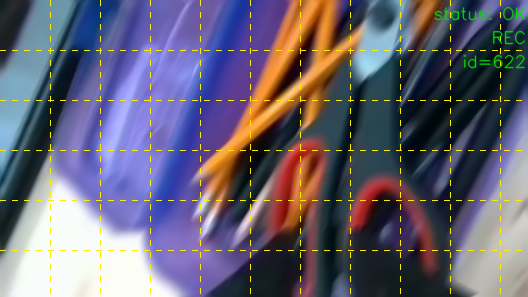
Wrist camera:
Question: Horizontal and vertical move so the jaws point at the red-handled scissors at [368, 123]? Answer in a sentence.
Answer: Aiming the tool tip at the red-handled scissors at [368, 123] without moving forward requires 1.6 cm right and 3.1 cm up.

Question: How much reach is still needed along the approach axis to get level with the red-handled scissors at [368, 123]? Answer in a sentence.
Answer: For the fingertips to be even with the red-handled scissors at [368, 123], the arm must advance 2.8 cm.

